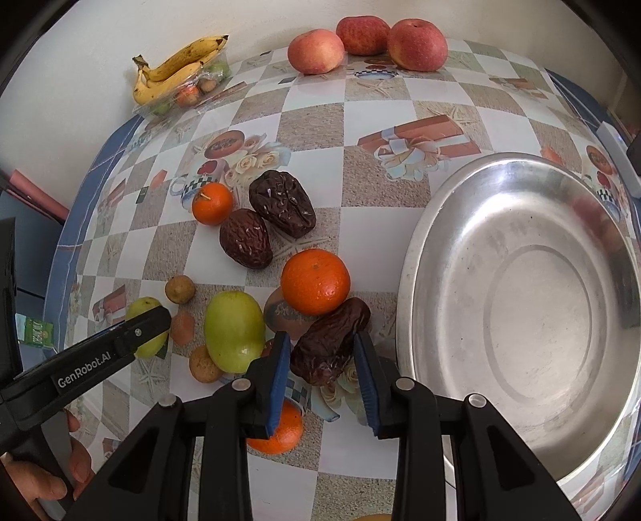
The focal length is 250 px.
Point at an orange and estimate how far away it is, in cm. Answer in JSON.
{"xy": [315, 279], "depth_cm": 13.1}
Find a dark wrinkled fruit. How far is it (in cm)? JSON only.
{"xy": [321, 353], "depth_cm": 11.7}
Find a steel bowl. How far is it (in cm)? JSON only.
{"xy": [519, 288], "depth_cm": 12.6}
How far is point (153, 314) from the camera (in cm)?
14.4
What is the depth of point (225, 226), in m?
0.158
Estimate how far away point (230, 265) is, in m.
0.183
